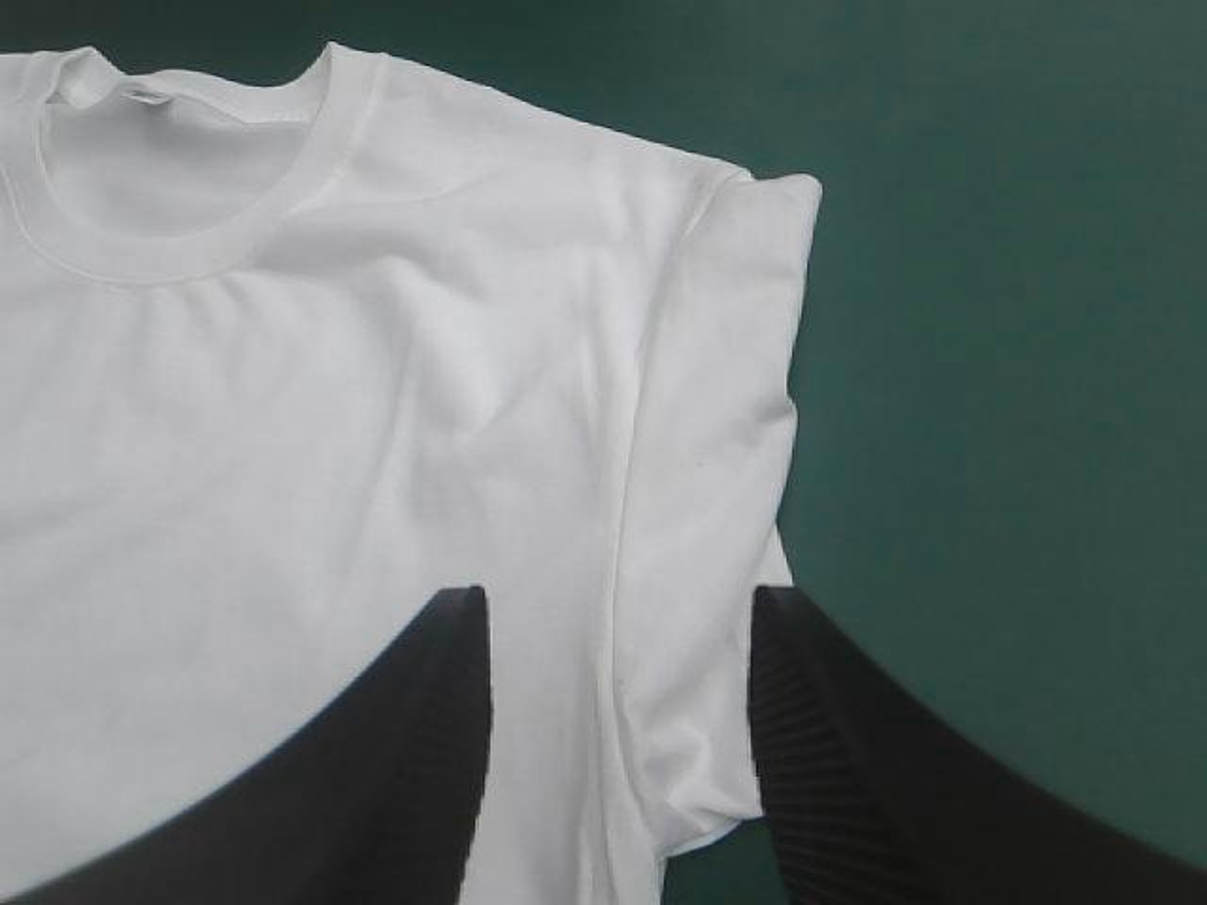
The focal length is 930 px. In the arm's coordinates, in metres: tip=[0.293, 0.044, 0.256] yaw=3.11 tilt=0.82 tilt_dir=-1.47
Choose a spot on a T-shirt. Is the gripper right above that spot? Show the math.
T-shirt: pixel (708, 472)
Spot straight below the gripper: (676, 764)
Error right in the picture ~ 0.012 m
Error up in the picture ~ 0.088 m
Picture right, in the arm's axes = (cos(yaw), sin(yaw)) = (cos(3.11), sin(3.11)) = (-1.000, 0.032)
Picture up, in the arm's axes = (-sin(yaw), cos(yaw)) = (-0.032, -1.000)
Move = error right * picture right + error up * picture up = 0.012 * (-1.000, 0.032) + 0.088 * (-0.032, -1.000) = (-0.015, -0.088) m
Goal = tip + move = (0.293, 0.044) + (-0.015, -0.088) = (0.278, -0.044) m
Length of the move = sqrt((-0.015)**2 + (-0.088)**2) = 0.089 m
Lined up (within 0.02 m)? 0.089 >= 0.02, so no
